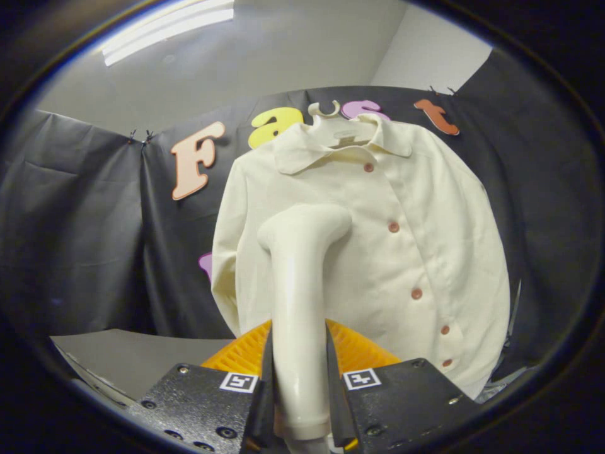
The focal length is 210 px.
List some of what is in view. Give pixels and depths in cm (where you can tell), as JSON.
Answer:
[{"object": "pale hanger", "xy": [334, 129]}, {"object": "strip ceiling light", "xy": [166, 28]}, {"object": "garment steamer", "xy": [298, 303]}, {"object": "grey counter", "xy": [147, 359]}, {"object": "shirt", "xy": [373, 253], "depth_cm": 23.3}]

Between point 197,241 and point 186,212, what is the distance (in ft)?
0.41

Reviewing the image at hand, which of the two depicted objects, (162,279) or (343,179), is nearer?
(343,179)

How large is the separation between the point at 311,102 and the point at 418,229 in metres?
0.79

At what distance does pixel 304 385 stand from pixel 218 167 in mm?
730

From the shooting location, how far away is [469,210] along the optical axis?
0.798 ft

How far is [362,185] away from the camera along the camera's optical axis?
0.870 feet

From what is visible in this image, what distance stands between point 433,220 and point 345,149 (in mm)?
167

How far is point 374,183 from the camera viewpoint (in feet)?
0.87

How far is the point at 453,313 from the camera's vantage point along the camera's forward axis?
0.19 meters

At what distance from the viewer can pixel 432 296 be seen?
0.662 ft

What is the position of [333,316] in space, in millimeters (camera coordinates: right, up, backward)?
(35, -115, -209)

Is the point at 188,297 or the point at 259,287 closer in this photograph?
the point at 259,287

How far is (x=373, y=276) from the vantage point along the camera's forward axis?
0.22m

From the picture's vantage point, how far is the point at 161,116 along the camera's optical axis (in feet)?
3.42

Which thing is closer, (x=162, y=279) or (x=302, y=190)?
(x=302, y=190)

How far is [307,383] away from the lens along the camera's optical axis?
0.255ft

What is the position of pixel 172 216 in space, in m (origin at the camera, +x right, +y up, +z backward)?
(-0.463, 0.048, -0.636)
